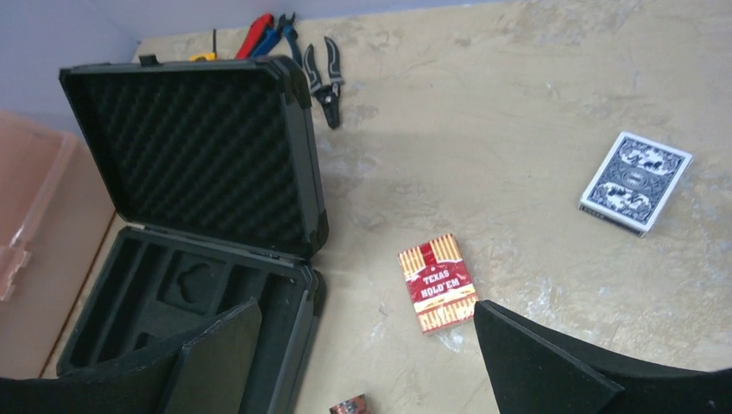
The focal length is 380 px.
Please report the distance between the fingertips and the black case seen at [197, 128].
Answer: about 0.36 m
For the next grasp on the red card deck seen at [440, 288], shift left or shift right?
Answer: right
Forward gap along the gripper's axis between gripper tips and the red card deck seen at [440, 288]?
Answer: about 0.15 m
